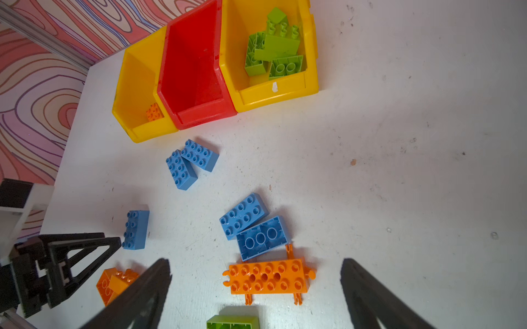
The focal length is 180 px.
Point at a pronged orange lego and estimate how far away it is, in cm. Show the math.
Pixel: (280, 277)
Edges: (239, 294), (310, 268)
Span in pixels = √((310 − 239)² + (294 − 268)²) = 76 px
Physical span ≈ 9.2 cm
Depth = focal length × physical span ÷ span in pixels = 180 × 9.2 ÷ 76 = 21.8 cm
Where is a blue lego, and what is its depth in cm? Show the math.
Pixel: (268, 235)
Edges: (239, 247), (286, 228)
Span in pixels = √((286 − 239)² + (247 − 228)²) = 51 px
Physical span ≈ 6.8 cm
Depth = focal length × physical span ÷ span in pixels = 180 × 6.8 ÷ 51 = 24.0 cm
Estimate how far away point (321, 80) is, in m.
0.278
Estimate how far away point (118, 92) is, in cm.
36.1
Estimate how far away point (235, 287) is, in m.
0.232
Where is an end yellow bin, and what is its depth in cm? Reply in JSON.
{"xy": [136, 93], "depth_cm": 39.0}
